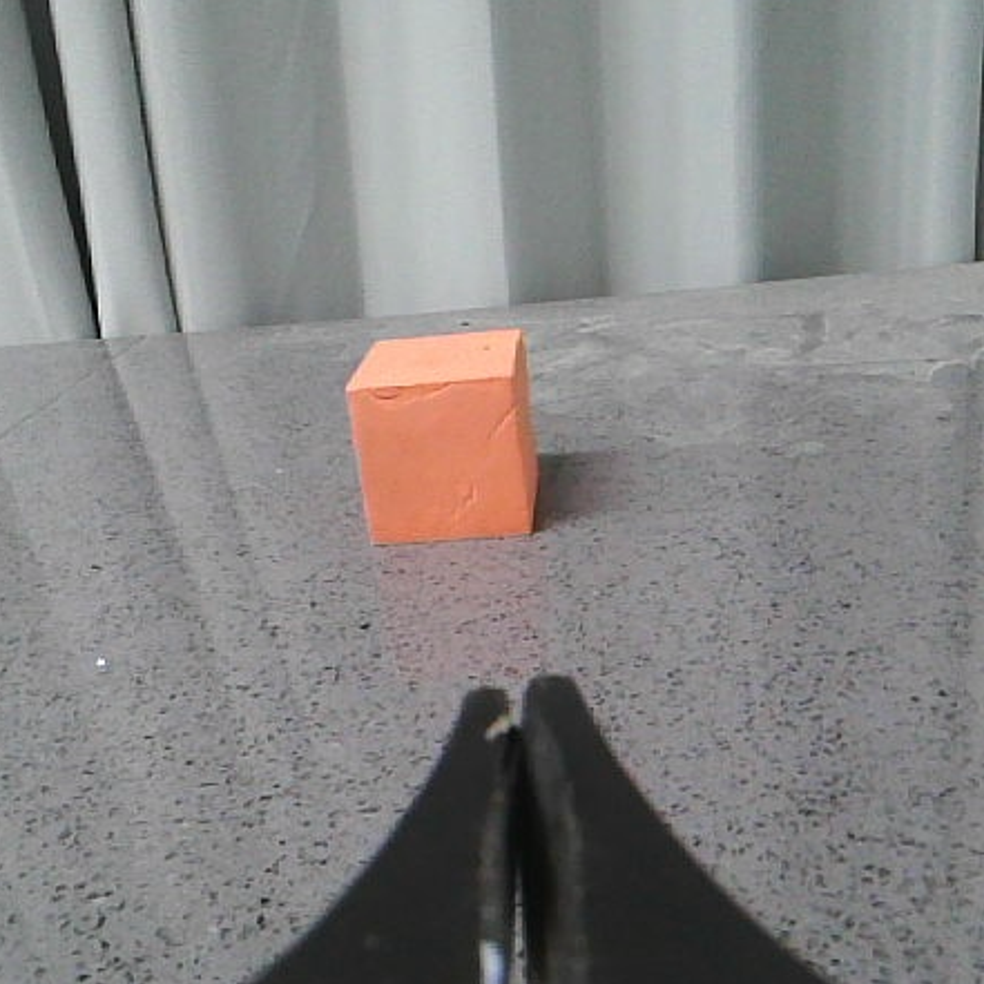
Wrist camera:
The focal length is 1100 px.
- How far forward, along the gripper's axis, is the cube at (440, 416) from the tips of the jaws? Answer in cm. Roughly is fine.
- 27 cm more.
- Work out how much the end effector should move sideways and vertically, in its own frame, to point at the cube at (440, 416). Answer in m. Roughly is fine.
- Move 0.03 m left and 0.05 m down.
